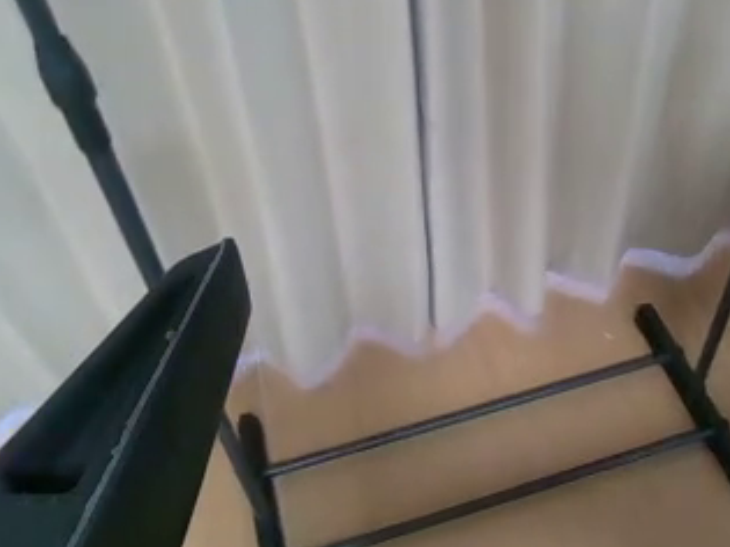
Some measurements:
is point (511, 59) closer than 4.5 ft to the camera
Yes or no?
Yes

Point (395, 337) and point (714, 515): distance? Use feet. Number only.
2.1

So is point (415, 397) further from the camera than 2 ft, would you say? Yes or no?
Yes

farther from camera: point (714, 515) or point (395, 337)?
point (395, 337)

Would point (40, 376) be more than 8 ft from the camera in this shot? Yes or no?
No

